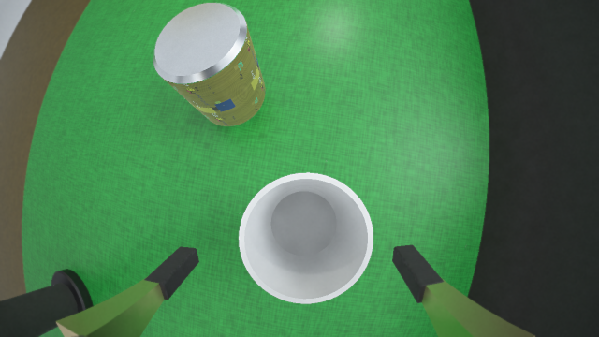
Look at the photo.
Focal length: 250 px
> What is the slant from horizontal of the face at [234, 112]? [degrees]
roughly 90 deg
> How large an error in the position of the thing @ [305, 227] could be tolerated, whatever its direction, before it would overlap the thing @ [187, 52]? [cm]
roughly 7.9 cm
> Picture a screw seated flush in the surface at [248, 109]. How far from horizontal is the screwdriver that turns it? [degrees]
roughly 0 deg
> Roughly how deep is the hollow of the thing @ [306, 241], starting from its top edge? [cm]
roughly 9.6 cm
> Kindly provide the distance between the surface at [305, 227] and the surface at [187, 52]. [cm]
roughly 18.1 cm
